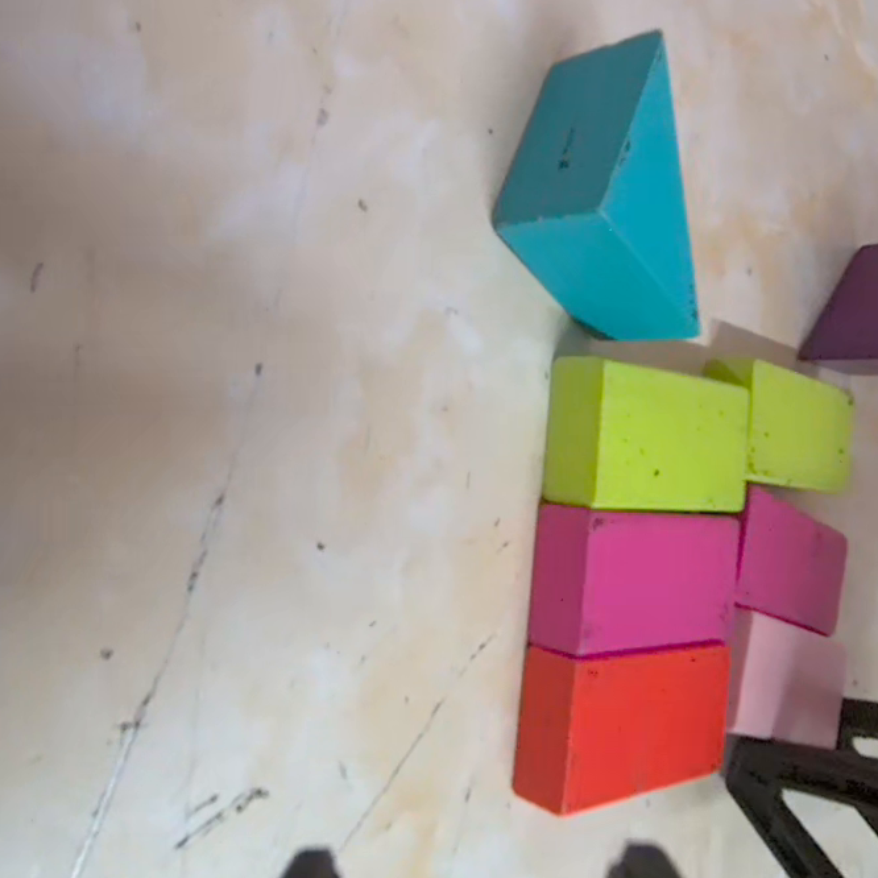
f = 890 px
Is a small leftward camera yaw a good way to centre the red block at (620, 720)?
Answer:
No.
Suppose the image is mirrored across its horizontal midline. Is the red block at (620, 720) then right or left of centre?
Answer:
Right.
